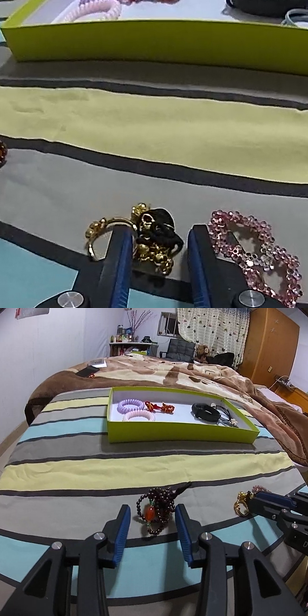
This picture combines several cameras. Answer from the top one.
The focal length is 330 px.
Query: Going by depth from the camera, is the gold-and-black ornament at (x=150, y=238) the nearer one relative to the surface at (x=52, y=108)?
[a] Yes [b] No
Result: [a]
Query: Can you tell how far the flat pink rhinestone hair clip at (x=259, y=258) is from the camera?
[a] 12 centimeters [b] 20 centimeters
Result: [a]
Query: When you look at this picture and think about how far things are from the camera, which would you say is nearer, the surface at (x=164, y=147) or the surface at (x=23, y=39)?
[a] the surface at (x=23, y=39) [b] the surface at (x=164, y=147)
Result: [b]
